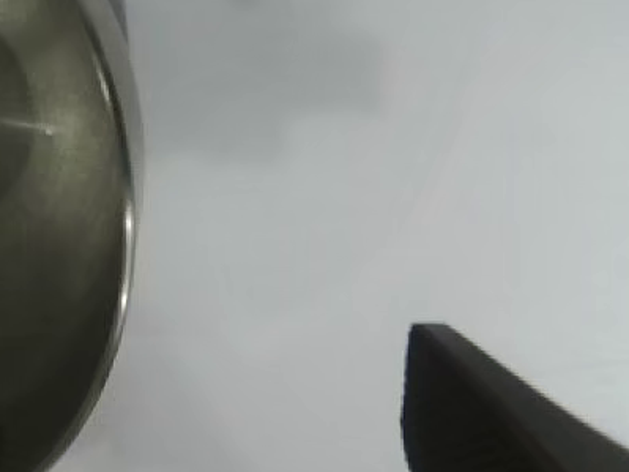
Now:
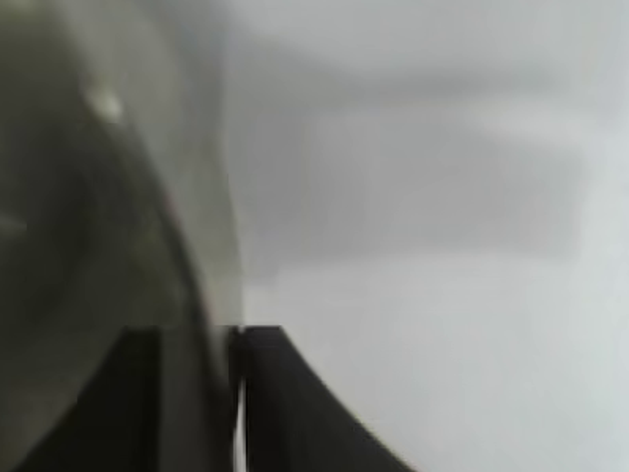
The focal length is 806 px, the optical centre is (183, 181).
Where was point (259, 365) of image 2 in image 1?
on the gripper
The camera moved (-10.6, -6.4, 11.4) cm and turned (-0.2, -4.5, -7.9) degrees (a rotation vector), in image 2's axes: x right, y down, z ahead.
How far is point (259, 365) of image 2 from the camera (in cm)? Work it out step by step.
Match in image 1: it moves with the camera, so can't triangulate
Depth by eye ≈ 10.4 cm
